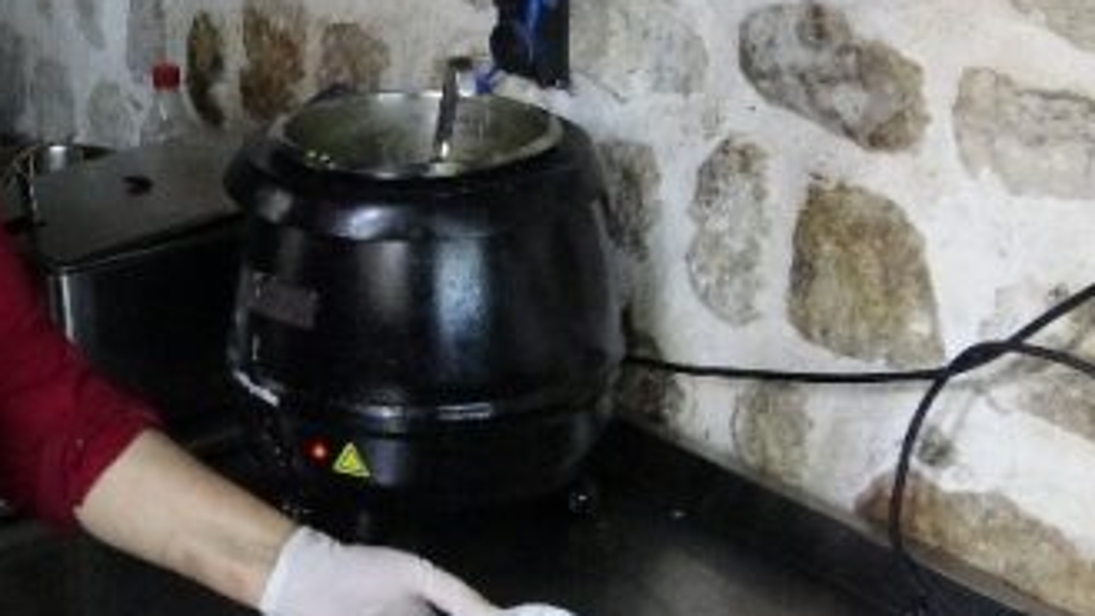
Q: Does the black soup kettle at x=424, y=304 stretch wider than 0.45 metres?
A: no
